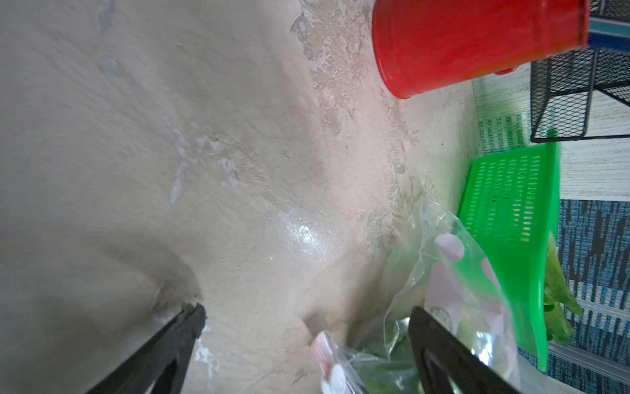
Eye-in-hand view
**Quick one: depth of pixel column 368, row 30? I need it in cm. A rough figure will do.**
18 centimeters

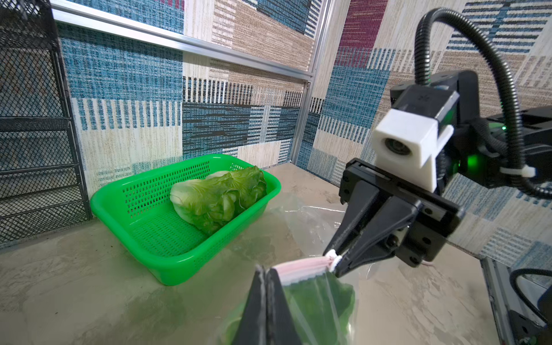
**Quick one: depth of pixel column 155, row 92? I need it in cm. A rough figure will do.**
45 centimeters

